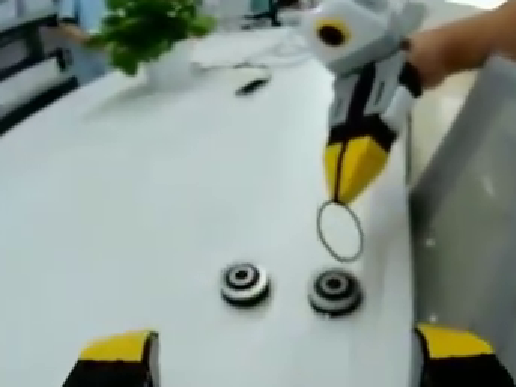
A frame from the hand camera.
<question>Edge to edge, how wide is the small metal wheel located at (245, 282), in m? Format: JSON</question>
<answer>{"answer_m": 0.041}</answer>
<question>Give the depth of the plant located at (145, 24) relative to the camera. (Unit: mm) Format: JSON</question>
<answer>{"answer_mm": 693}</answer>
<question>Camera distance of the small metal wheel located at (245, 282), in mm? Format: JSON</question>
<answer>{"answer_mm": 250}</answer>
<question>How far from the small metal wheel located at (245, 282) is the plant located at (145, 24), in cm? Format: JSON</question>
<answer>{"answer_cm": 72.9}</answer>
